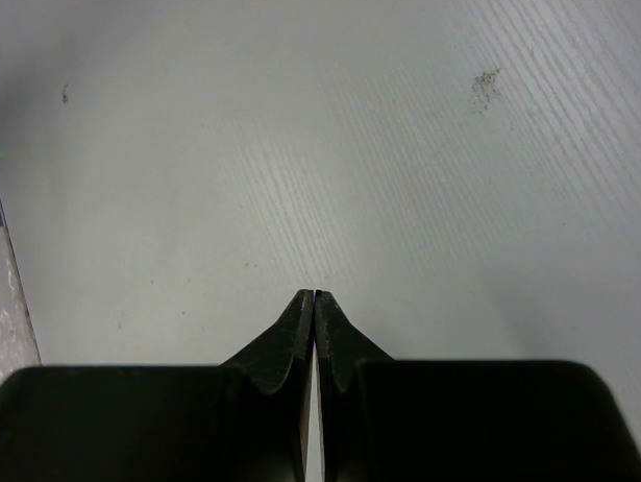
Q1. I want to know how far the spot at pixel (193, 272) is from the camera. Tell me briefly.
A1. About 0.297 m.

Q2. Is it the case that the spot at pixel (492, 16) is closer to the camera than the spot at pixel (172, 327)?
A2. yes

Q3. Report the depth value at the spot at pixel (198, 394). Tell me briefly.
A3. Around 0.032 m.

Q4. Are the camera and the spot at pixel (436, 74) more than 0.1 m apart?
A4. yes

